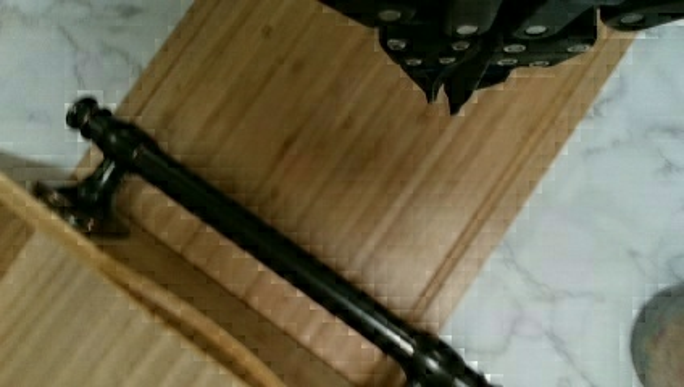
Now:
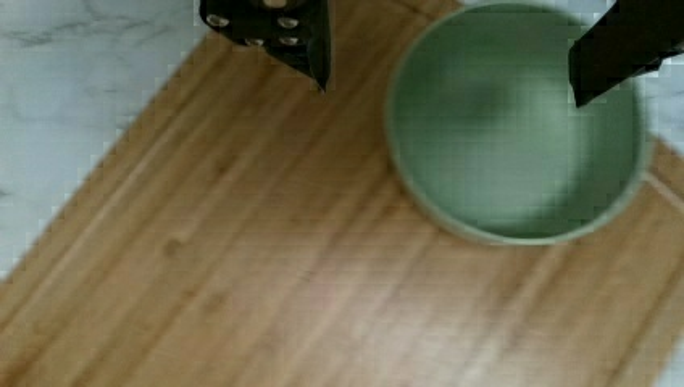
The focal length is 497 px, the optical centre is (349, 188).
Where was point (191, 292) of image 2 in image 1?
[283, 62]
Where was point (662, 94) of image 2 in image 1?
out of view
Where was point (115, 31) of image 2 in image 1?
out of view
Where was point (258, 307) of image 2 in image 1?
[329, 68]
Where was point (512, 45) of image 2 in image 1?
out of view
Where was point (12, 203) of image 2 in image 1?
[148, 20]
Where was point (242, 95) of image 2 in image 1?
out of view
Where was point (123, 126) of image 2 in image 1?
out of view
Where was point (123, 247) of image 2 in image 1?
[234, 36]
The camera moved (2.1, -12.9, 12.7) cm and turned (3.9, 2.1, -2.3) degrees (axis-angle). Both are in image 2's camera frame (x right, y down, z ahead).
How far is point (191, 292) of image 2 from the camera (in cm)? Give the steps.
In image 1: (283, 62)
Lens distortion: small
Corrected for the turn = (283, 62) rotated by (-3.9, -2.1, 2.3) degrees = (270, 94)
Shift in y = 94 - 292 = -198 px
Pixels from centre = 94 - 188 = -94 px
Depth = (focal length * move down - pixels from centre * move ahead) / shift = (497 * (-12.9) - (-94) * 12.7) / (-198) = (-6411.3 - (-1193.8)) / (-198) = -5217.5 / (-198) = 26.4 cm
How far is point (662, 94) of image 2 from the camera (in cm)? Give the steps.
In image 1: out of view, so can't triangulate
Estimated depth ~ 29.2 cm
